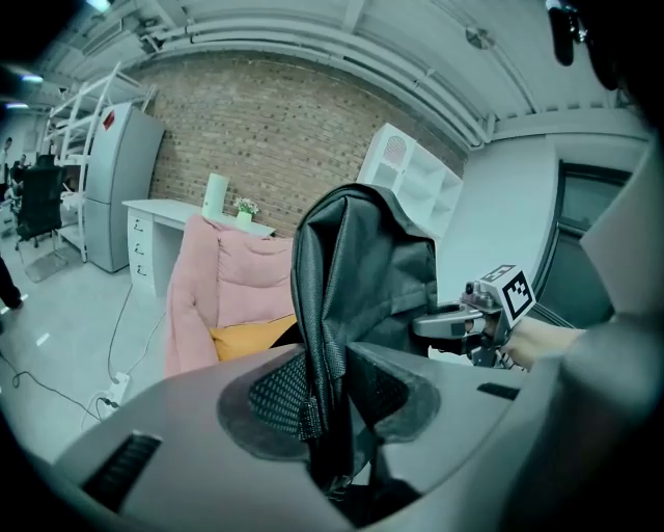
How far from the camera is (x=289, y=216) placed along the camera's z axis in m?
1.42

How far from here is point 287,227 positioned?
1445 mm

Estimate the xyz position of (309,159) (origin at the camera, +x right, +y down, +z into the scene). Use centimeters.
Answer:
(-19.7, -96.9, 126.2)

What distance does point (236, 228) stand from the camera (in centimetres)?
56.1

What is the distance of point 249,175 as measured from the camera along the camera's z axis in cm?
122.1

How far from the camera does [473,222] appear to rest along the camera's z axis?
1.25m

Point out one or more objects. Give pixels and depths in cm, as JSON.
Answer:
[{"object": "black fabric", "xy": [324, 343], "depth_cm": 9.6}]

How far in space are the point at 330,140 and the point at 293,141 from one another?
1.124ft

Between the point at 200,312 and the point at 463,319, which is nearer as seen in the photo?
the point at 463,319

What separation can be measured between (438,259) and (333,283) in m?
1.91

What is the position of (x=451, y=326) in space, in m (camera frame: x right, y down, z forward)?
(0.159, 0.081, 0.168)

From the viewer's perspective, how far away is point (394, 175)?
1.15m

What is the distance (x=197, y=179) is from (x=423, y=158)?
84.36 inches

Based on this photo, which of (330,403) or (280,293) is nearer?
(330,403)

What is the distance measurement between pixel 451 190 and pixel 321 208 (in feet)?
6.06

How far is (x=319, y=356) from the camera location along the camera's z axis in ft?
0.31

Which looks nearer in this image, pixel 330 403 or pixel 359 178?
pixel 330 403

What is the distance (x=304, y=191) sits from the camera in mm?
1359
